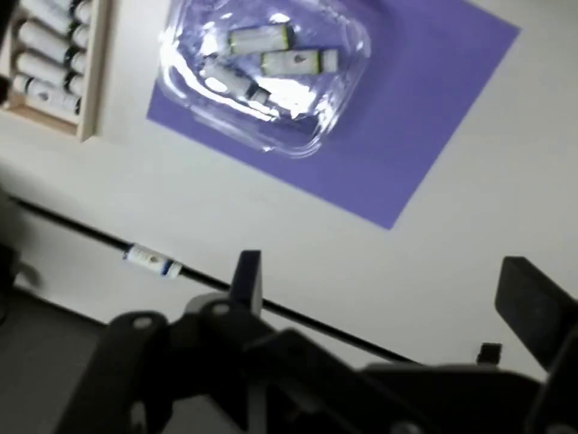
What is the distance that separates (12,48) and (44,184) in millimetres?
177

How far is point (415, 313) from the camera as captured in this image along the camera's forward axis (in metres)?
0.619

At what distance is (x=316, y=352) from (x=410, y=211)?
47.4cm

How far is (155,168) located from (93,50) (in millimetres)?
148

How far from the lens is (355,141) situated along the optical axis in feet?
1.662

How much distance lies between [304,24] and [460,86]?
0.573ft

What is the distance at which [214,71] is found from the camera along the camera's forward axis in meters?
0.474

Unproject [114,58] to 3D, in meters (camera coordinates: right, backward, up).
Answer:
(-0.195, -0.500, 0.177)

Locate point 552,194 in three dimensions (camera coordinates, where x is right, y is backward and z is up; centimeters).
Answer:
(30.3, -50.2, 2.6)

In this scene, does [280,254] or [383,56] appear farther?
[280,254]

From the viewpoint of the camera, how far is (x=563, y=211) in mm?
510

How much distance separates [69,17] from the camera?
18.54 inches

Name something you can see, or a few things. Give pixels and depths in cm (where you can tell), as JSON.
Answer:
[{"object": "clear plastic container", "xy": [320, 87]}, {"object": "purple mat", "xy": [424, 138], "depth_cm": 49.4}, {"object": "pale wooden box", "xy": [96, 66], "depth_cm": 49.9}, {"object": "off-white table", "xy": [574, 181], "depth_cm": 49.0}]

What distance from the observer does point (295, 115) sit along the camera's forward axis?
500mm

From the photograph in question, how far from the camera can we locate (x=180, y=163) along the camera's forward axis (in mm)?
553

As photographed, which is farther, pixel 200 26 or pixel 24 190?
pixel 24 190

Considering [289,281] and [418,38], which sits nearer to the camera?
[418,38]

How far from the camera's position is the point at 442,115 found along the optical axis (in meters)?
0.478
